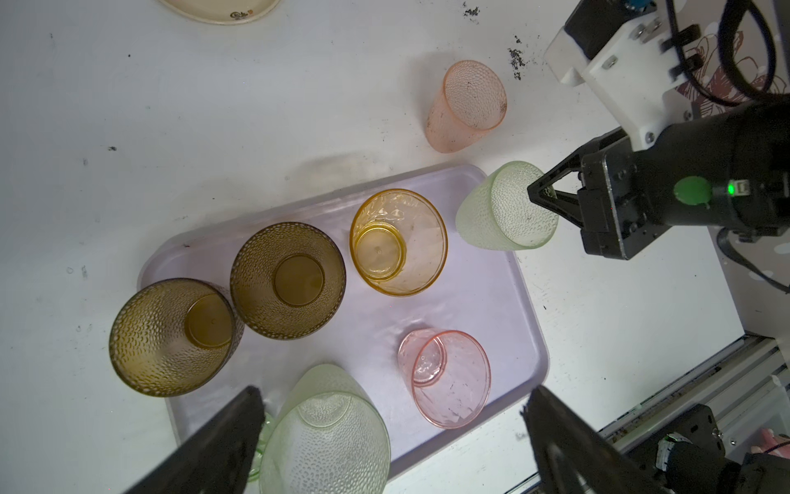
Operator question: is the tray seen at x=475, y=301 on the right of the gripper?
yes
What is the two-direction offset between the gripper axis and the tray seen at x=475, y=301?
right 10.1 cm and down 12.5 cm
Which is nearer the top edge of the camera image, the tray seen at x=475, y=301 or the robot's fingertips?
the tray seen at x=475, y=301
